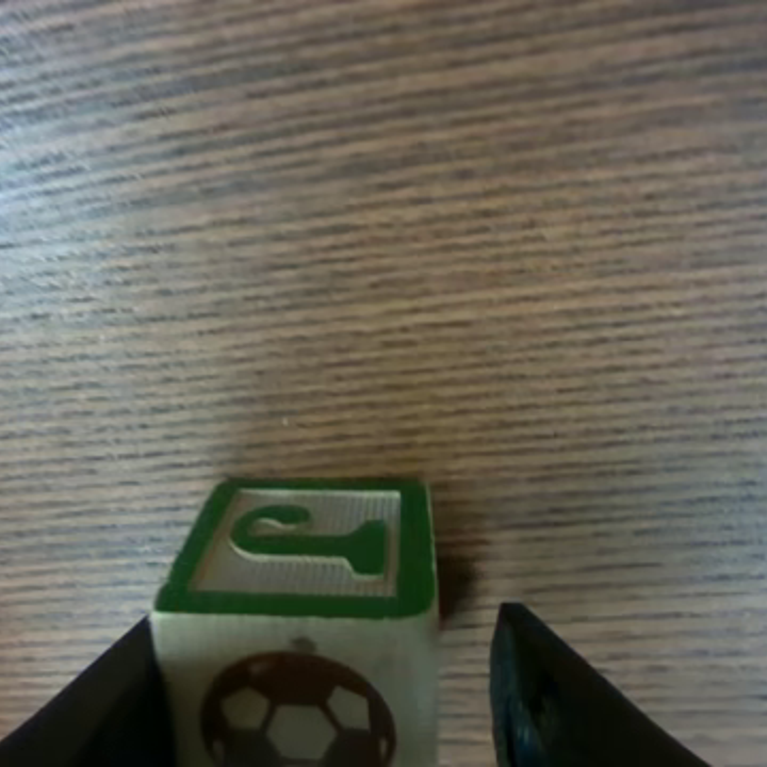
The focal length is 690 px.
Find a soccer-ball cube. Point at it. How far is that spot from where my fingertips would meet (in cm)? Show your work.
Where the fingertips would meet: at (341, 635), depth ≈ 9.5 cm
Soccer-ball cube: at (295, 621), depth ≈ 7.1 cm
Forward = object depth - fingertip depth = 7.1 - 9.5 = -2.4 cm
Right of the fingertips ≈ -0.5 cm
Down from the fingertips ≈ -1.0 cm
Distance = √(forward² + right² + down²) = √((-2.4)² + (-0.5)² + (-1.0)²) = 2.6 cm
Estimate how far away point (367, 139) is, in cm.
8.2
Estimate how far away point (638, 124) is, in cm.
7.9
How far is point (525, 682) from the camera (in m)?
0.08
